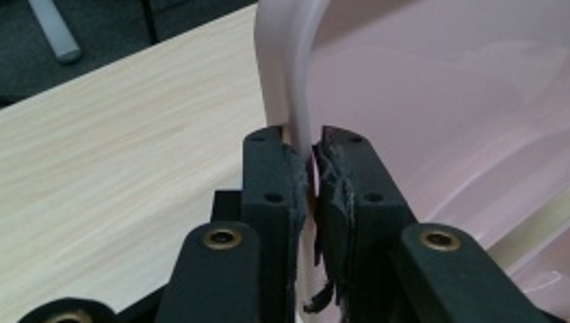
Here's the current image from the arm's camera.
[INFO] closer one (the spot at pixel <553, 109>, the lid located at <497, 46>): the lid located at <497, 46>
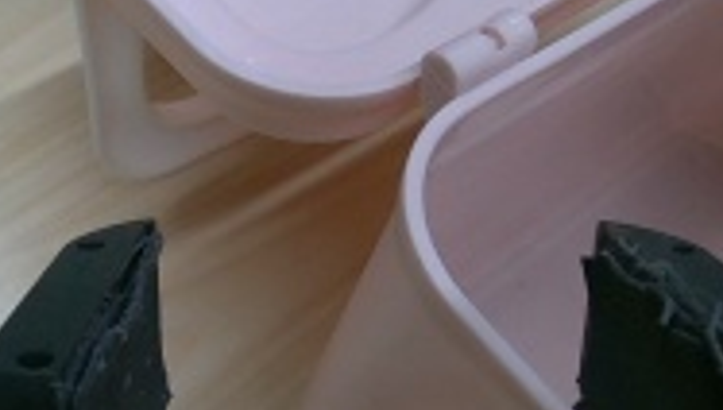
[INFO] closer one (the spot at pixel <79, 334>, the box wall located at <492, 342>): the spot at pixel <79, 334>
